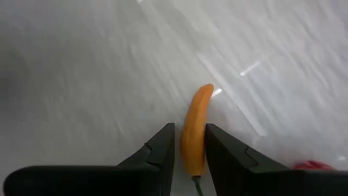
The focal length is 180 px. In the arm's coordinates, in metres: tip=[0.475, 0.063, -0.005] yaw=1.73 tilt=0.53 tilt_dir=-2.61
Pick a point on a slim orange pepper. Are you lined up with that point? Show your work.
Slim orange pepper: pixel (196, 128)
Going straight down, the gripper lands at: (191, 129)
Error right in the image ~ 0.004 m
Error up in the image ~ 0.001 m
Image right, in the arm's axes = (cos(yaw), sin(yaw)) = (cos(1.73), sin(1.73)) = (-0.159, 0.987)
Image up, in the arm's axes = (-sin(yaw), cos(yaw)) = (-0.987, -0.159)
Move = error right * image right + error up * image up = 0.004 * (-0.159, 0.987) + 0.001 * (-0.987, -0.159) = (-0.002, 0.004) m
Target = tip + move = (0.475, 0.063) + (-0.002, 0.004) = (0.473, 0.067) m
Length of the move = sqrt((-0.002)**2 + 0.004**2) = 0.004 m
Lined up (within 0.02 m)? 0.004 < 0.02, so yes
